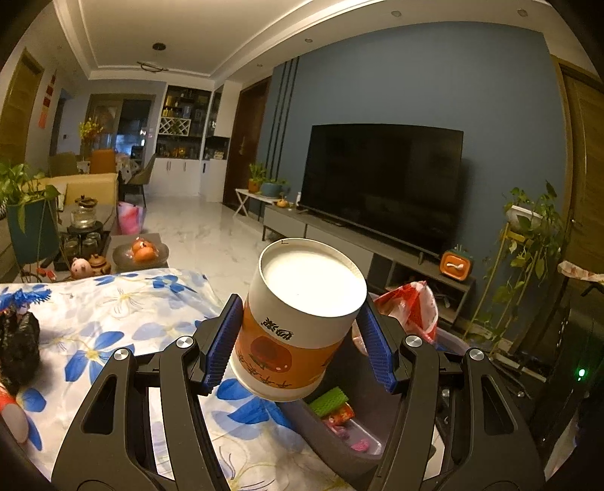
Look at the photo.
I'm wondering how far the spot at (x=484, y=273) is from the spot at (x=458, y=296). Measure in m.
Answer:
0.28
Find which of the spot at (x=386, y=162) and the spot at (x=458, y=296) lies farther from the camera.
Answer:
spot at (x=386, y=162)
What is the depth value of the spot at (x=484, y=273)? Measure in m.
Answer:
1.16
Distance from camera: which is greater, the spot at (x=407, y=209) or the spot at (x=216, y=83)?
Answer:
spot at (x=216, y=83)
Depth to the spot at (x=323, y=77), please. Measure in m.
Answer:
2.12
